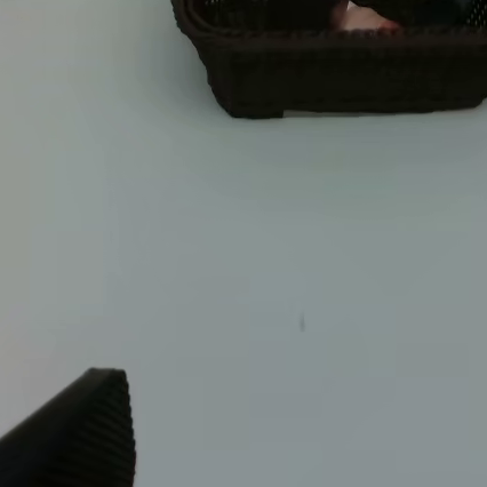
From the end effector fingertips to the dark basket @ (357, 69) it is 0.432 meters.
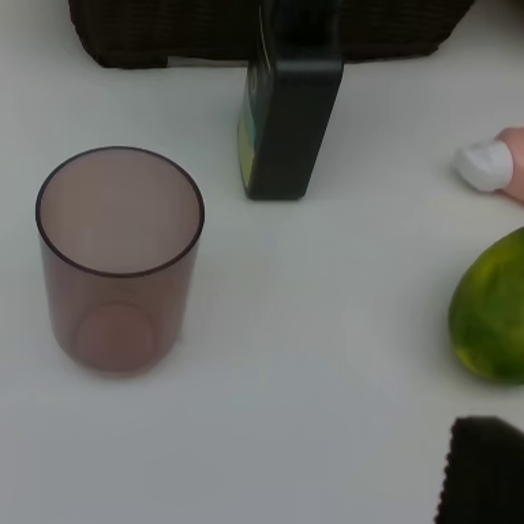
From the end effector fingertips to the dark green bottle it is 0.332 meters.
